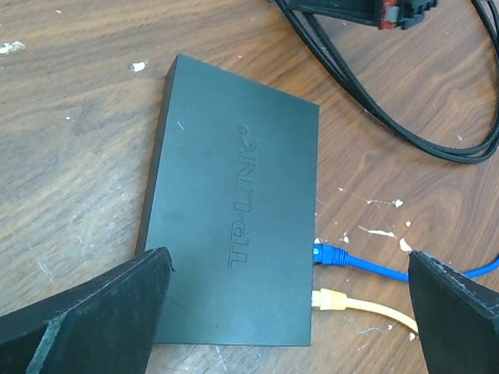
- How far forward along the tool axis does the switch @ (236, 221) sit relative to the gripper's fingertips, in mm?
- 61 mm
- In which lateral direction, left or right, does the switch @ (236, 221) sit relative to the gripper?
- Left
